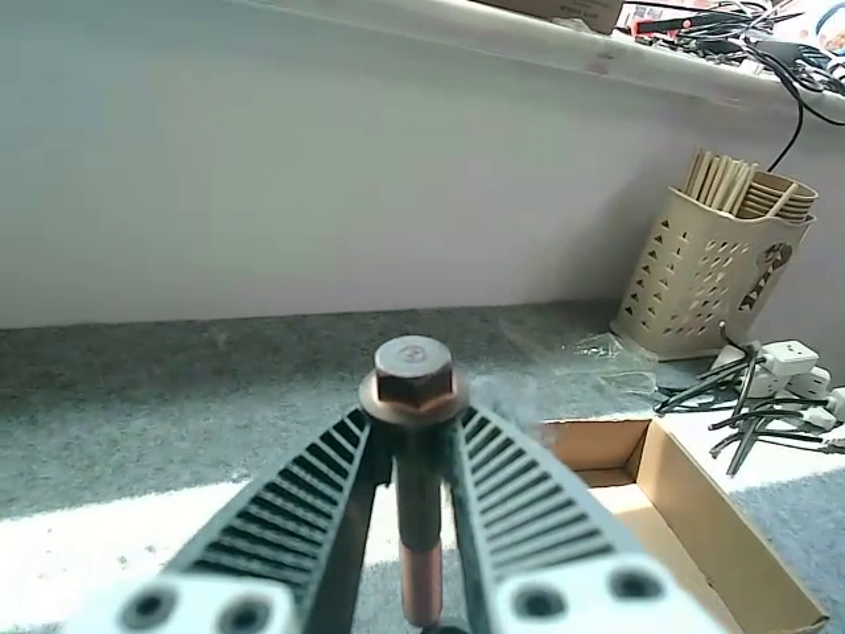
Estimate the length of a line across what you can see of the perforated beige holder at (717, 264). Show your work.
Actual size ~ 15.4 cm
Edges: (670, 358), (736, 217)
Apparent size = sqrt((736 - 670)**2 + (358 - 217)**2) = 156 px
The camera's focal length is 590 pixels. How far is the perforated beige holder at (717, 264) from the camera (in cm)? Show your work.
Depth = focal length * actual size / apparent size = 590 * 15.4 / 156 = 58.2 cm
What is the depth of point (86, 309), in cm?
44.5
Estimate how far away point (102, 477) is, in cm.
33.6
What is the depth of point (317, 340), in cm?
50.0
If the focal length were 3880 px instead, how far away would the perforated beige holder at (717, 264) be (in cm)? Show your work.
Depth = focal length * actual size / apparent size = 3880 * 15.4 / 156 = 383.0 cm
